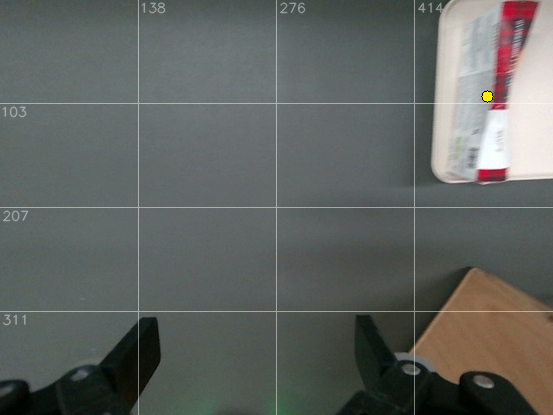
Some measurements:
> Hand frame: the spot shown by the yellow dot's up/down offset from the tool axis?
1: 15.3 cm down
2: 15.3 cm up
2
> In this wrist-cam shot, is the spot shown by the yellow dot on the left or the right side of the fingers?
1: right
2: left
1
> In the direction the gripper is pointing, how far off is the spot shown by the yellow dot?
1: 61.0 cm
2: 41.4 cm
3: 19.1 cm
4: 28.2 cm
4
